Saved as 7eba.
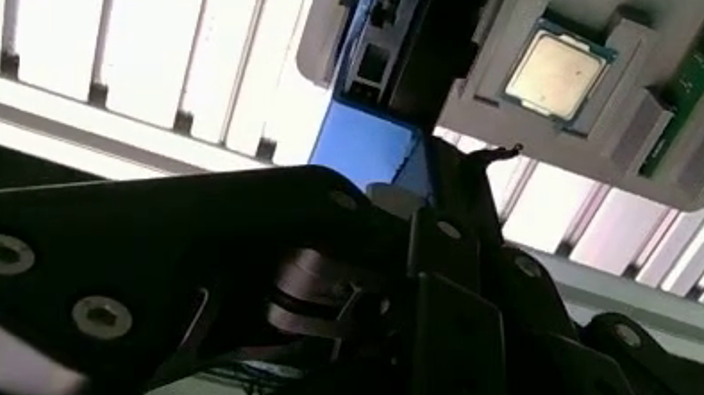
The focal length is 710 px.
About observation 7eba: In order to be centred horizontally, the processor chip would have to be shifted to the left.
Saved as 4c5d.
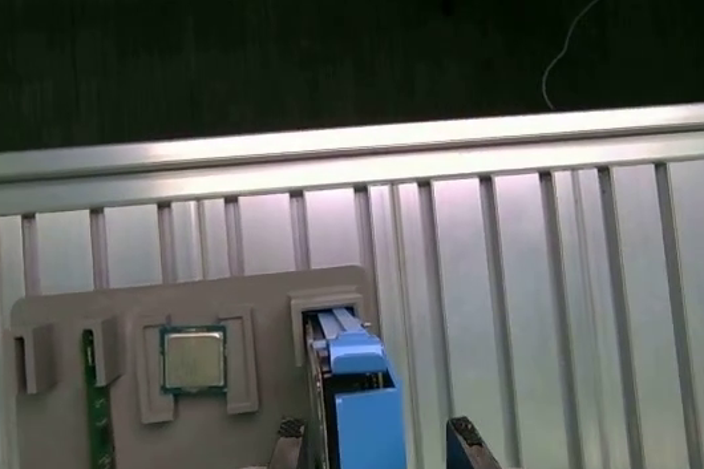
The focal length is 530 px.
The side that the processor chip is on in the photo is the left.
